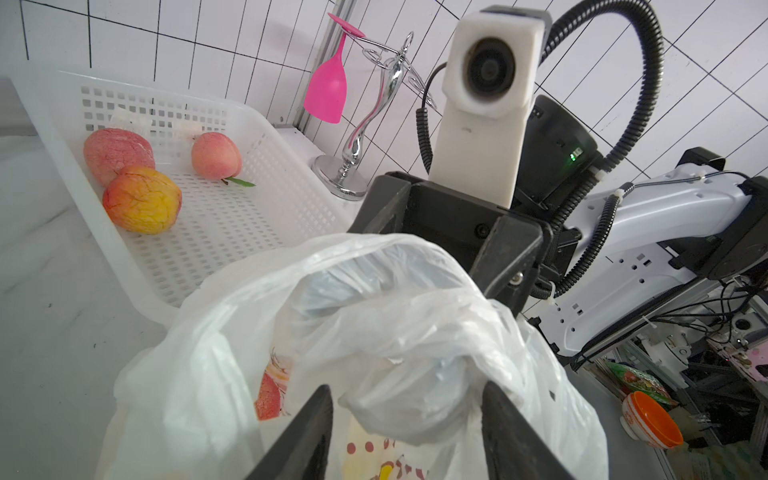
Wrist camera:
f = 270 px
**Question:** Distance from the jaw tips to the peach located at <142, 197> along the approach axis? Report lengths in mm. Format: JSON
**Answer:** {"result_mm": 224}

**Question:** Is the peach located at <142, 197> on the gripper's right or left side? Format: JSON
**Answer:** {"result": "left"}

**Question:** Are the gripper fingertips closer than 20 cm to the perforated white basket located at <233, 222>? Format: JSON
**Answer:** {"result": false}

